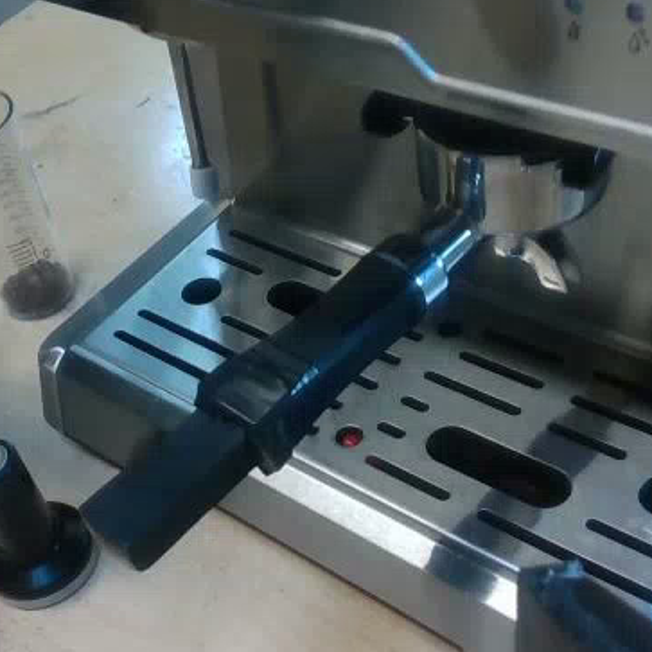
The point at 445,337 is 5.6 centimeters above the work surface.
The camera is 37.6 centimeters above the work surface.
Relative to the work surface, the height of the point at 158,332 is 5.7 centimeters.
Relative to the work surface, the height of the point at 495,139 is 18.6 centimeters.
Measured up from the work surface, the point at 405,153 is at 11.5 centimeters.
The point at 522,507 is 5.7 centimeters above the work surface.
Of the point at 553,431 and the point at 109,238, the point at 109,238 is lower.
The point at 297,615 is 0.0 centimeters above the work surface.
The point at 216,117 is 11.4 centimeters above the work surface.
